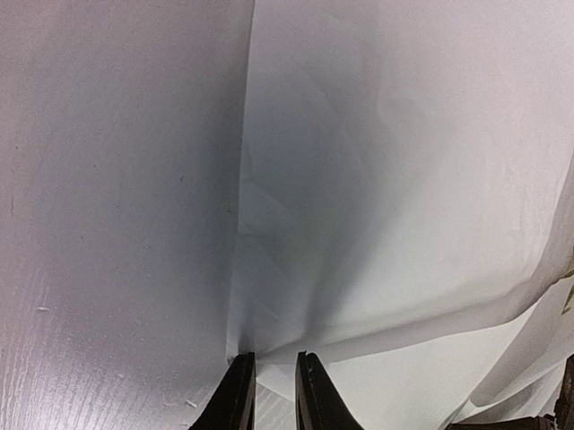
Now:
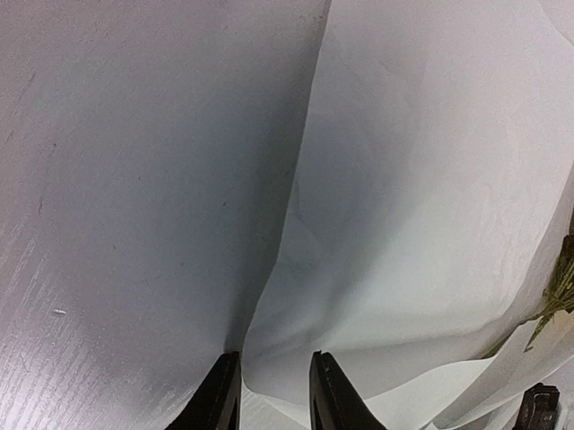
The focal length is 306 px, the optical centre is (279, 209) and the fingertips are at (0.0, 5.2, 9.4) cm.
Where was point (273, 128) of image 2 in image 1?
[215, 93]
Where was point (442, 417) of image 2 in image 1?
[479, 392]
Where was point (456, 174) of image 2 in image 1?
[443, 120]
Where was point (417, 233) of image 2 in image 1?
[409, 190]
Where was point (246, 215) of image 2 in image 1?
[204, 187]
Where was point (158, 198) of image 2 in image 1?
[115, 182]
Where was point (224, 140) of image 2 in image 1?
[170, 113]
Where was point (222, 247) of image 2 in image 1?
[187, 224]
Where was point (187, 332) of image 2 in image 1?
[169, 320]
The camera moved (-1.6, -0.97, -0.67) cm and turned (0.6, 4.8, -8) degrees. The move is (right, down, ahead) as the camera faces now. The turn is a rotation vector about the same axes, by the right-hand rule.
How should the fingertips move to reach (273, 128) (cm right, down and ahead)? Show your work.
Same point in image 1: (215, 93)
Lens distortion: small
Without the rotation = (215, 93) rotated by (-0.6, -4.8, 8) degrees = (205, 85)
Shift in x = 205 − 273 = -68 px
Pixels from centre = 205 − 279 = -74 px
Depth = (focal length × move right − pixels from centre × move ahead) / shift = (306 × (-1.6) − (-74) × (-0.67)) / (-68) = (-489.6 − 49.58) / (-68) = -539.18 / (-68) = 7.9 cm
Right of the camera = (x − centre x) × depth / focal length = (273 − 279) × 7.9 / 306 = -0.2 cm
Down from the camera = (y − centre y) × depth / focal length = (128 − 209) × 7.9 / 306 = -2.1 cm
From the fingertips = (right, down, depth) − fingertips = (-0.2, -2.1, 7.9) − (0.0, 5.2, 9.4) = (-0.2, -7.3, -1.5) cm
Between the fingers? no
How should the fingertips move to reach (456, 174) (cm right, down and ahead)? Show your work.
Same point in image 1: (443, 120)
Lens distortion: noticeable, but triangulation still works here
Without the rotation = (443, 120) rotated by (-0.6, -4.8, 8) degrees = (421, 148)
Shift in x = 421 − 456 = -35 px
Pixels from centre = 421 − 279 = 142 px
Depth = (focal length × move right − pixels from centre × move ahead) / shift = (306 × (-1.6) − 142 × (-0.67)) / (-35) = (-489.6 − (-95.14)) / (-35) = -394.46 / (-35) = 11.3 cm
Right of the camera ≈ 7.5 cm
Down from the camera ≈ -1.5 cm
From the fingertips = (right, down, depth) − fingertips = (7.5, -1.5, 11.3) − (0.0, 5.2, 9.4) = (7.5, -6.7, 1.9) cm
Between the fingers? no
